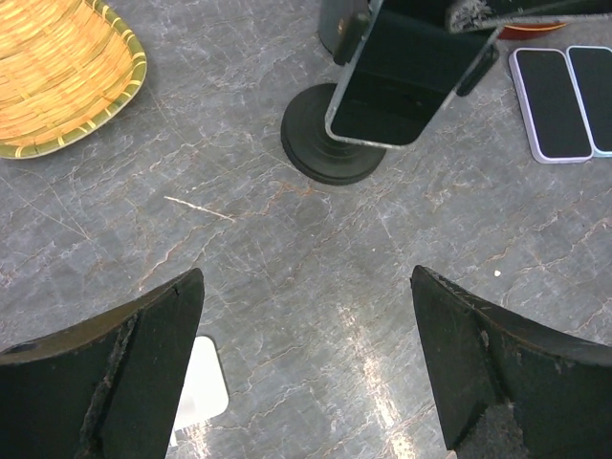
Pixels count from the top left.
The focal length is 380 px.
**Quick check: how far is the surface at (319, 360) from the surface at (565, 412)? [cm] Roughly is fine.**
About 29 cm

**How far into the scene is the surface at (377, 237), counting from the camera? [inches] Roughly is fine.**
About 15 in

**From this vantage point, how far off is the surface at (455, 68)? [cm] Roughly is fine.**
About 22 cm

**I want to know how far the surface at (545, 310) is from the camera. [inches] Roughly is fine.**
About 15 in

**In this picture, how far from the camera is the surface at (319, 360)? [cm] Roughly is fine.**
About 34 cm

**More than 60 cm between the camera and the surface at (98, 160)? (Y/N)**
N

